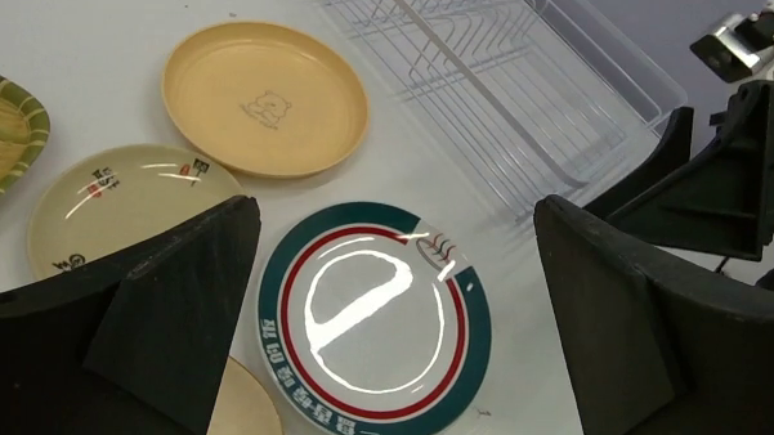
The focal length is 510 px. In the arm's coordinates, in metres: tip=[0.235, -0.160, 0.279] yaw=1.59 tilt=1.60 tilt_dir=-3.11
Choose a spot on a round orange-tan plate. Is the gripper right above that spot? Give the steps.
Round orange-tan plate: pixel (245, 417)
Spot straight below the gripper: (260, 408)
Error right in the image ≈ -0.007 m
Error up in the image ≈ -0.005 m
Image right, in the arm's axes = (cos(yaw), sin(yaw)) = (cos(1.59), sin(1.59)) = (-0.019, 1.000)
Image up, in the arm's axes = (-sin(yaw), cos(yaw)) = (-1.000, -0.019)
Move = error right × image right + error up × image up = -0.007 × (-0.019, 1.000) + (-0.005) × (-1.000, -0.019) = (0.005, -0.007) m
Target = tip + move = (0.235, -0.160) + (0.005, -0.007) = (0.240, -0.167) m
Length of the move = √(0.005² + (-0.007)²) = 0.009 m
Lined up (within 0.02 m)? 0.009 < 0.02, so yes
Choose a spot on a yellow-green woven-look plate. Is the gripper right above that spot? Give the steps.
Yellow-green woven-look plate: pixel (23, 119)
Spot straight below the gripper: (260, 408)
Error right in the image ≈ -0.210 m
Error up in the image ≈ 0.174 m
Image right, in the arm's axes = (cos(yaw), sin(yaw)) = (cos(1.59), sin(1.59)) = (-0.019, 1.000)
Image up, in the arm's axes = (-sin(yaw), cos(yaw)) = (-1.000, -0.019)
Move = error right × image right + error up × image up = -0.210 × (-0.019, 1.000) + 0.174 × (-1.000, -0.019) = (-0.170, -0.213) m
Target = tip + move = (0.235, -0.160) + (-0.170, -0.213) = (0.065, -0.373) m
Length of the move = √((-0.170)² + (-0.213)²) = 0.273 m
Lined up (within 0.02 m)? 0.273 ≥ 0.02, so no
